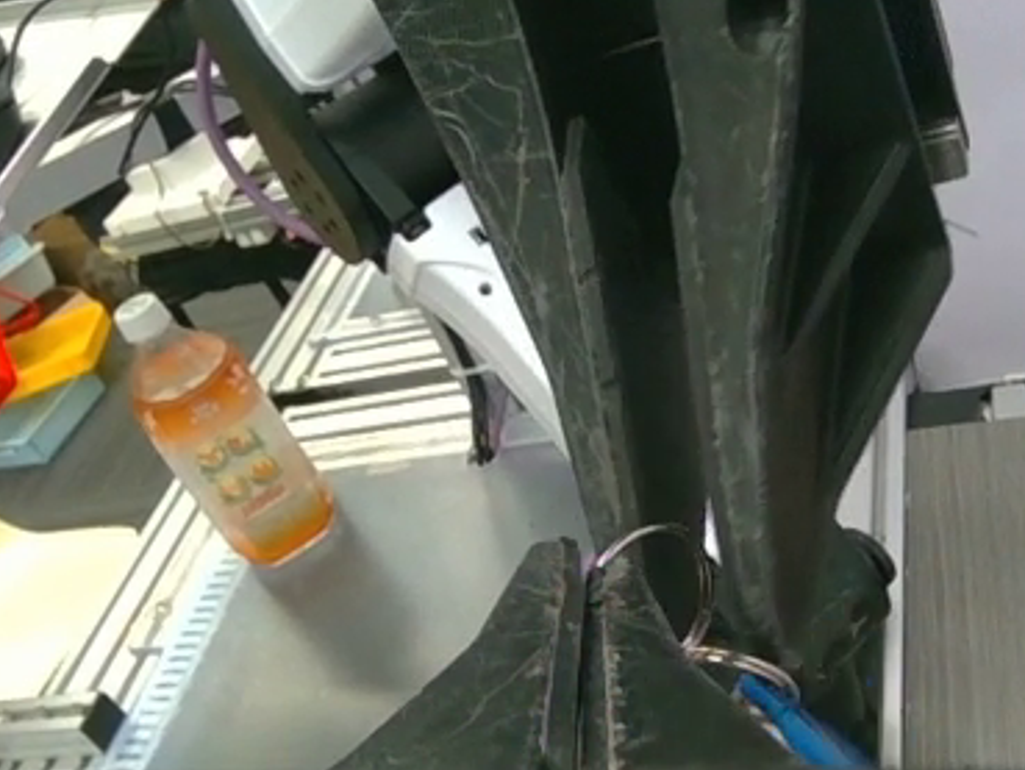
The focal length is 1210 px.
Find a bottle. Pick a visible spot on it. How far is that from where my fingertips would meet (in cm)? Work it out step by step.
Where the fingertips would meet: pixel (583, 580), depth ≈ 14.9 cm
Bottle: pixel (209, 418), depth ≈ 76.7 cm
Ahead = object depth - fingertip depth = 76.7 - 14.9 = 61.8 cm
Right of the fingertips ≈ -25.1 cm
Down from the fingertips ≈ -2.8 cm
Total distance = √(ahead² + right² + down²) = √(61.8² + (-25.1)² + (-2.8)²) = 66.8 cm
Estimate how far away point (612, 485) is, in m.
0.155
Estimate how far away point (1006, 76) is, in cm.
67.1
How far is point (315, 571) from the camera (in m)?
0.833
